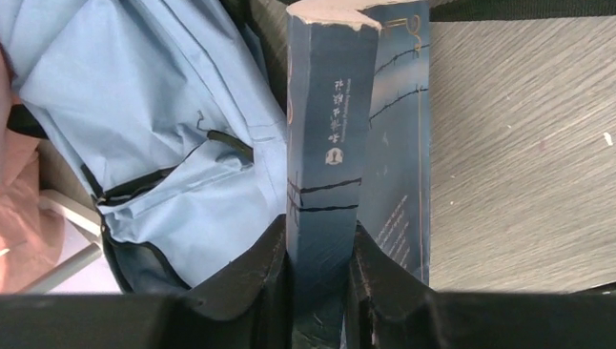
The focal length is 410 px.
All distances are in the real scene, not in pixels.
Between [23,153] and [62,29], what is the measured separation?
0.283m

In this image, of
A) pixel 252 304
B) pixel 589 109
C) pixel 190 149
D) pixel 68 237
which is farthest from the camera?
pixel 68 237

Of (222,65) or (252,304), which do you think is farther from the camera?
(222,65)

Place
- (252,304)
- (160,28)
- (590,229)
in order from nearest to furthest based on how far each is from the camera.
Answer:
(252,304) < (590,229) < (160,28)

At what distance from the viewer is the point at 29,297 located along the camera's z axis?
35mm

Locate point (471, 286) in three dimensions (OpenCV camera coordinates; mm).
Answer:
(139, 95, 342)

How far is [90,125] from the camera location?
1.487ft

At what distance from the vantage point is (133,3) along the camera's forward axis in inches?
12.33

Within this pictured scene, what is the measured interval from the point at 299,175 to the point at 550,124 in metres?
0.215

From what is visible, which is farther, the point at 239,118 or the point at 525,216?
the point at 239,118

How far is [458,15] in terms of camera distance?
9.46 inches

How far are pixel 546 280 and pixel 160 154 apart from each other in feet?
1.161

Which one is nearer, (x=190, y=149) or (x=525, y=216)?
(x=525, y=216)

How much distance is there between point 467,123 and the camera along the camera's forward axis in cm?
27.3

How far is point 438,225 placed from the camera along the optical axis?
0.329 m

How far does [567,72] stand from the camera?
0.226 meters

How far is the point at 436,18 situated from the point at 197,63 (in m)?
0.179

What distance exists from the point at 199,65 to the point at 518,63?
224mm

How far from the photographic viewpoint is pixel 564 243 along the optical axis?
0.279m

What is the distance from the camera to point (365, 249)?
0.358 feet

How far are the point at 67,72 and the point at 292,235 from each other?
0.373 metres

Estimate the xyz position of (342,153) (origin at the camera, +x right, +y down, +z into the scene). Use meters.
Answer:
(0.008, -0.005, 0.093)

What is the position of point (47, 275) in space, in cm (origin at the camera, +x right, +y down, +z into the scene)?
(-35.2, 13.6, 56.7)
